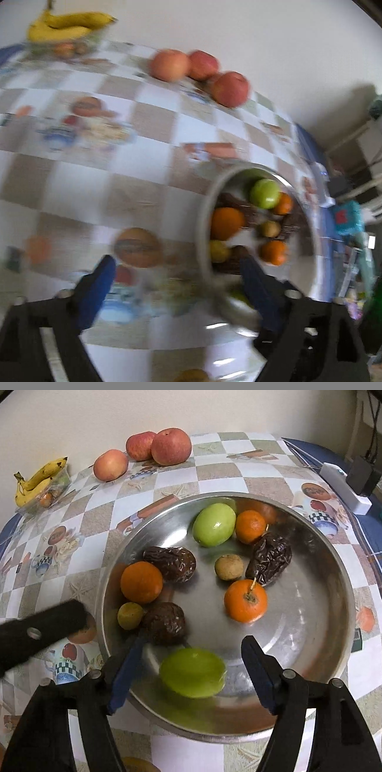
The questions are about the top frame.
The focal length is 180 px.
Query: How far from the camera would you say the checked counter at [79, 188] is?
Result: Roughly 16.5 centimetres.
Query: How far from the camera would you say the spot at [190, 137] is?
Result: Roughly 25.3 centimetres.
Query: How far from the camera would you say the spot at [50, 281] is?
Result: Roughly 11.5 centimetres.
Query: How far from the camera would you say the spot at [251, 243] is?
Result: Roughly 23.3 centimetres.
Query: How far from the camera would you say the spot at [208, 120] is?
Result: Roughly 28.2 centimetres.
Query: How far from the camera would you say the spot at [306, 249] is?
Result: Roughly 25.6 centimetres.
